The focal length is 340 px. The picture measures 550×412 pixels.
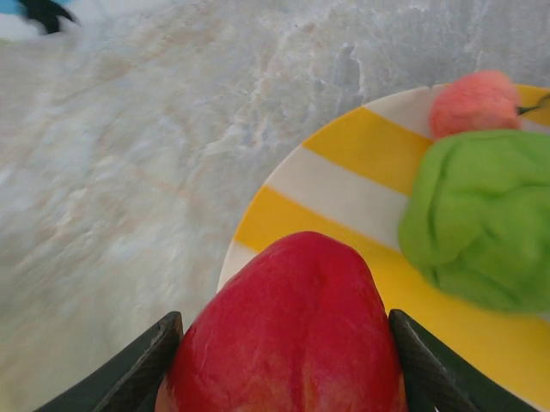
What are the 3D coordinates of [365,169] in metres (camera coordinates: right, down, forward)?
(0.047, -0.020, 0.182)

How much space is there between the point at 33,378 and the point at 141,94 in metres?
0.19

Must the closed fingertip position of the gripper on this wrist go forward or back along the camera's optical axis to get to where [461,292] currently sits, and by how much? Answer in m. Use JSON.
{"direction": "forward", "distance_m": 0.027}

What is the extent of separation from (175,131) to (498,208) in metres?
0.18

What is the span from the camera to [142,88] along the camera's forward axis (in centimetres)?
23.5

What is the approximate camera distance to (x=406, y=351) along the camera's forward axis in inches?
3.02

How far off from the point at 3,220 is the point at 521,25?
13.82 inches

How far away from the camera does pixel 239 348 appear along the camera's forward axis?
7.3 centimetres

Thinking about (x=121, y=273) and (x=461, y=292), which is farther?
(x=121, y=273)

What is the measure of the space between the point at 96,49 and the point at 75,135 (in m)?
0.07

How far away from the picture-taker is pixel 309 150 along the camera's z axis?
0.609 feet

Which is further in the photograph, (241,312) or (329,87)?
(329,87)

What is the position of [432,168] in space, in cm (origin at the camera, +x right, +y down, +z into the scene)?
(5.8, -1.4, 12.6)

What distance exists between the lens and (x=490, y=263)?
10.9cm

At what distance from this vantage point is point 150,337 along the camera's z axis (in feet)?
0.25

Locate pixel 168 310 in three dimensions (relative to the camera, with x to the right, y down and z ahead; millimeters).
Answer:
(-62, 58, 188)

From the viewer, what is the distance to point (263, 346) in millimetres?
72

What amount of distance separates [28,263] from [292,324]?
8.35 inches

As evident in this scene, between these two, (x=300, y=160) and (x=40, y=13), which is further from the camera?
(x=40, y=13)

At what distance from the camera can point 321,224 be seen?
0.18 meters

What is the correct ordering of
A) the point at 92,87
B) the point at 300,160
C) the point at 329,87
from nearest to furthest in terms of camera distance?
the point at 300,160
the point at 329,87
the point at 92,87

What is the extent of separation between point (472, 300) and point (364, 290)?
61 mm

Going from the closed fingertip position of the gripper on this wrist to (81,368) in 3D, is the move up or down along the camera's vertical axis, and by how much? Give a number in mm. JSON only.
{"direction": "down", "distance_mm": 57}

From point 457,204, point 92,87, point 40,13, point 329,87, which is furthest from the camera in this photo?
point 40,13

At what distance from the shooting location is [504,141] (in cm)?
11.6

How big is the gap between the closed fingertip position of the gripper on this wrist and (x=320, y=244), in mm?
26

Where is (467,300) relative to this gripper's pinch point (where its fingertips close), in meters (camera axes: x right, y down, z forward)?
(0.069, 0.001, 0.031)
